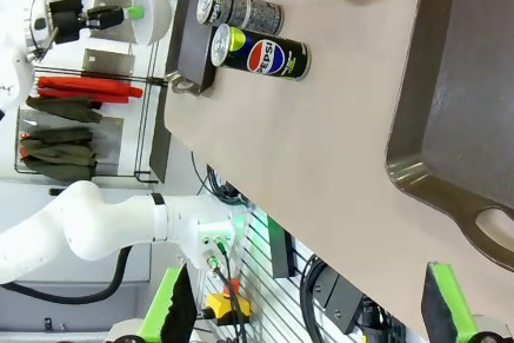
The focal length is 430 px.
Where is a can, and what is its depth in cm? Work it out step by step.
Pixel: (258, 53)
Edges: (212, 44), (310, 60)
Size in pixels = √((310 − 212)² + (60 − 44)²) = 99 px
Actual size ≈ 12.4 cm
Distance from the camera = focal length × actual size ÷ size in pixels = 430 × 12.4 ÷ 99 = 53.9 cm
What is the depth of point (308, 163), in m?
0.519
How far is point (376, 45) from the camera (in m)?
0.430
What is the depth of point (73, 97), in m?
4.028
